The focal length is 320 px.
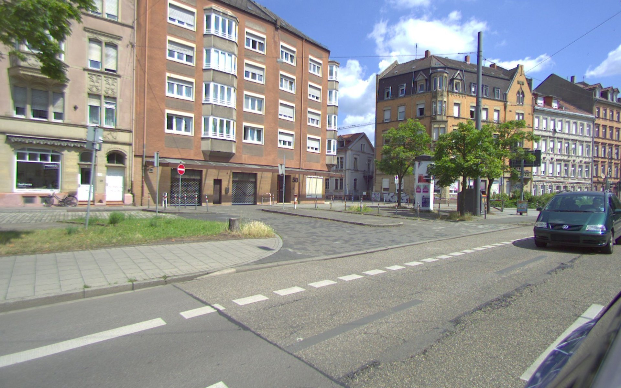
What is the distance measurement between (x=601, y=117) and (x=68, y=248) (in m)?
75.4

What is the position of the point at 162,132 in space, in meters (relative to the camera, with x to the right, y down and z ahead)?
(-10.78, -4.21, 24.03)

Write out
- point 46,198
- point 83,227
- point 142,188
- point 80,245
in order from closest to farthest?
1. point 80,245
2. point 83,227
3. point 46,198
4. point 142,188

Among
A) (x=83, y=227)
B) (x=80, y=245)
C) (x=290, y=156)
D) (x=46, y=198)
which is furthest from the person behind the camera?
(x=290, y=156)

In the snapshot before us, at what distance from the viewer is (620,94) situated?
58.1m

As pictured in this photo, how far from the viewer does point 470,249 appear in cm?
900

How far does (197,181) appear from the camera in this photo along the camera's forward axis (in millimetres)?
29635

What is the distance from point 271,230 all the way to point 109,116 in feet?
56.4

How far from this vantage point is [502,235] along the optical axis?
12486 millimetres

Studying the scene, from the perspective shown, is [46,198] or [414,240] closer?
[414,240]

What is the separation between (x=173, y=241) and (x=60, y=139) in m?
17.4

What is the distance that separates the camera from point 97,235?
8878 millimetres

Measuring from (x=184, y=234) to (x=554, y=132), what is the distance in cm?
6083

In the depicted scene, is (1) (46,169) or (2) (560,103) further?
(2) (560,103)

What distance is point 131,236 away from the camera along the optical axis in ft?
28.9

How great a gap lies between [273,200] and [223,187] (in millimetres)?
4785

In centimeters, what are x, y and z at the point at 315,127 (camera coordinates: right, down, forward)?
(102, -648, 3442)

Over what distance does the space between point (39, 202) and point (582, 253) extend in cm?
2634

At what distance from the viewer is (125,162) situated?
74.2 feet

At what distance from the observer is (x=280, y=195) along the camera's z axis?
1271 inches

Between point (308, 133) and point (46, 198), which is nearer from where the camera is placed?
point (46, 198)

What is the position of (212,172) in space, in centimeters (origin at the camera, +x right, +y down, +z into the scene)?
(-782, -140, 2662)

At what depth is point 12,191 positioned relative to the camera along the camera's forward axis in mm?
19108
